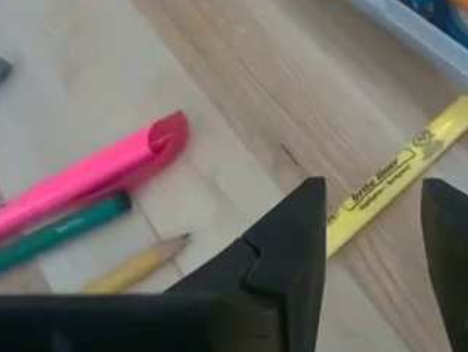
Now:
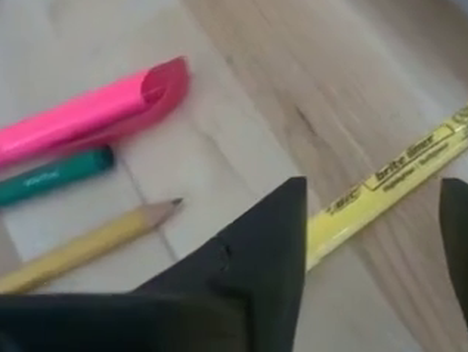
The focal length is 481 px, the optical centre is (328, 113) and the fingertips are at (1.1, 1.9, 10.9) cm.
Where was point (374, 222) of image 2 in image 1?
[356, 237]
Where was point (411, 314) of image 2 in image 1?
[395, 314]
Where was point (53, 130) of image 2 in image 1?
[77, 183]
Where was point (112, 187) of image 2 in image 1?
[131, 227]
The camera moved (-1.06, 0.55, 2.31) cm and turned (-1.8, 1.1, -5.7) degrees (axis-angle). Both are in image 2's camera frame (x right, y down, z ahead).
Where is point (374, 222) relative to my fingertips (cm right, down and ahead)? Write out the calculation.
In image 1: (356, 237)
Lens distortion: small
Corrected for the turn = (356, 237) rotated by (1.8, -1.1, 5.7) degrees = (335, 223)
Parallax in x = 335 − 374 = -39 px
Pixels from centre = 335 − 328 = 7 px
Depth = (focal length × move right − pixels from centre × move ahead) ÷ parallax = (481 × (-1.06) − 7 × 2.31) ÷ (-39) = (-509.86 − 16.17) ÷ (-39) = -526.03 ÷ (-39) = 13.5 cm
Right of the camera = (x − centre x) × depth ÷ focal length = (374 − 328) × 13.5 ÷ 481 = 1.3 cm
Down from the camera = (y − centre y) × depth ÷ focal length = (222 − 113) × 13.5 ÷ 481 = 3.1 cm
From the fingertips = (right, down, depth) − fingertips = (1.3, 3.1, 13.5) − (1.1, 1.9, 10.9) = (0.2, 1.2, 2.6) cm
Is that point where the fingertips would close? no
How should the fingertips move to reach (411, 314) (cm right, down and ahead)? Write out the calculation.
In image 1: (395, 314)
Lens distortion: small
Corrected for the turn = (395, 314) rotated by (1.8, -1.1, 5.7) degrees = (366, 301)
Parallax in x = 366 − 411 = -45 px
Pixels from centre = 366 − 328 = 38 px
Depth = (focal length × move right − pixels from centre × move ahead) ÷ parallax = (481 × (-1.06) − 38 × 2.31) ÷ (-45) = (-509.86 − 87.78) ÷ (-45) = -597.64 ÷ (-45) = 13.3 cm
Right of the camera = (x − centre x) × depth ÷ focal length = (411 − 328) × 13.3 ÷ 481 = 2.3 cm
Down from the camera = (y − centre y) × depth ÷ focal length = (314 − 113) × 13.3 ÷ 481 = 5.6 cm
From the fingertips = (right, down, depth) − fingertips = (2.3, 5.6, 13.3) − (1.1, 1.9, 10.9) = (1.2, 3.7, 2.4) cm
Is that point where the fingertips would close? no
